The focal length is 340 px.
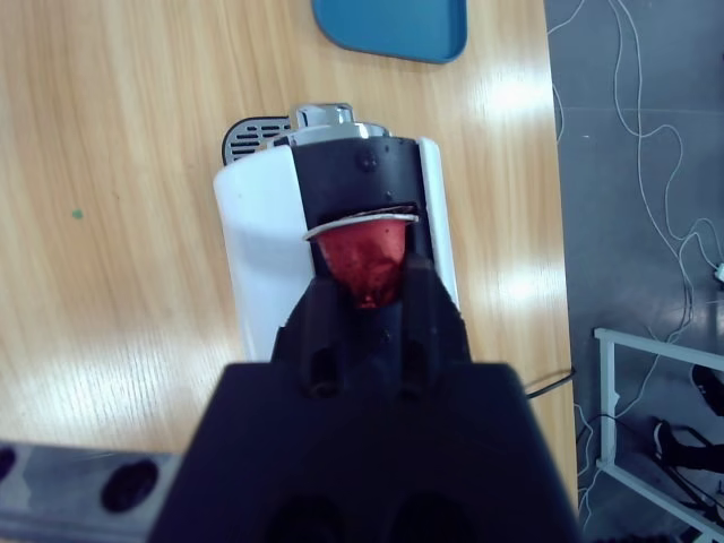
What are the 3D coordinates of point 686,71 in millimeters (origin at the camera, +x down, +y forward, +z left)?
(-1148, 1710, -1684)

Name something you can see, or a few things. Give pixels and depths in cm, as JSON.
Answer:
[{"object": "capsule", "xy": [368, 258], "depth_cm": 10.2}]

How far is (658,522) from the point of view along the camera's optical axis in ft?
6.544

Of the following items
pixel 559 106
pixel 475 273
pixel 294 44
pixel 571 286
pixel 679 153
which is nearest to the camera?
pixel 294 44

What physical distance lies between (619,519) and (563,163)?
195.0cm

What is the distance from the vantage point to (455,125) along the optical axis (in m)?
0.378

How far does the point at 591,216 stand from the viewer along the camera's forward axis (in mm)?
1524

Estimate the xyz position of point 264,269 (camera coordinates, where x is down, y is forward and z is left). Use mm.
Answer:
(-6, 125, 40)

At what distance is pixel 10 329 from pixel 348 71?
0.363 metres

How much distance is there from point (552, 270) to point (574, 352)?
53.25 inches

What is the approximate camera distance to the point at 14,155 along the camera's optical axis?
0.241m

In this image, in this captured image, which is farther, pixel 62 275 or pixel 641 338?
pixel 641 338

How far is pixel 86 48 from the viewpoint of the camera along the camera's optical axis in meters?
0.251

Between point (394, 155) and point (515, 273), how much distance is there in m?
0.355

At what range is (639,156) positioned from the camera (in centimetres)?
161.4

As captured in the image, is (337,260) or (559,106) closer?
(337,260)

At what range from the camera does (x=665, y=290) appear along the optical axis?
1.799 metres

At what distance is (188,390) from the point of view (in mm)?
303
